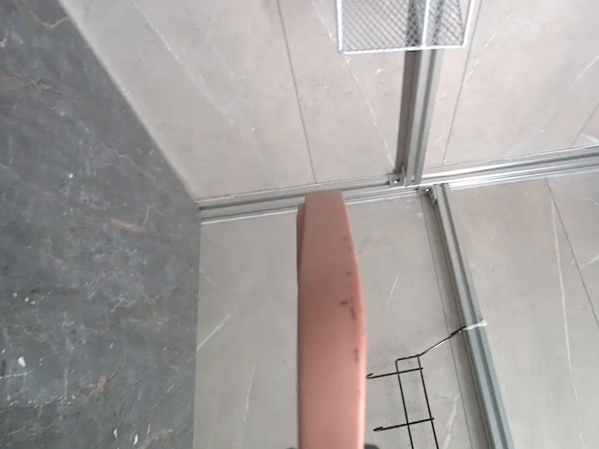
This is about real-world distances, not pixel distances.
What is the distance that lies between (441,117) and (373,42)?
32.3 centimetres

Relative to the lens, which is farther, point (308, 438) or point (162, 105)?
point (162, 105)

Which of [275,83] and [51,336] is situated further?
[275,83]

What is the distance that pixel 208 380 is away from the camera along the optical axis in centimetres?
79.3

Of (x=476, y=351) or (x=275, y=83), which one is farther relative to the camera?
(x=476, y=351)

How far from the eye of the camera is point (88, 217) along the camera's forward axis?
491 mm

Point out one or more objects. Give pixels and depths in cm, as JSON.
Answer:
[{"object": "pink case", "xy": [330, 331], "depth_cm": 6.9}]

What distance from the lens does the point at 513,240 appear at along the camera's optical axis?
811 millimetres

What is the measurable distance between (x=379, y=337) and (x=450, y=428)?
17.6cm

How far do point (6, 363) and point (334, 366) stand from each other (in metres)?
0.377

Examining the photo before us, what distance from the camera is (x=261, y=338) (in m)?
0.811

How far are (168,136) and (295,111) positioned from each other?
0.680 ft

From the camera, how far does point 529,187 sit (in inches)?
33.58

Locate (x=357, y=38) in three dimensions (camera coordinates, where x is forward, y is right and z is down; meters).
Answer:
(0.461, 0.062, -0.181)

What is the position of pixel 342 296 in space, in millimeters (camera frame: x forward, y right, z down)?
(70, 7, 11)

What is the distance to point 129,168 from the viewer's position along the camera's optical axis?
60.0 centimetres

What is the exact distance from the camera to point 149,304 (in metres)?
0.612

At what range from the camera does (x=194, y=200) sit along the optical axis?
0.843 m
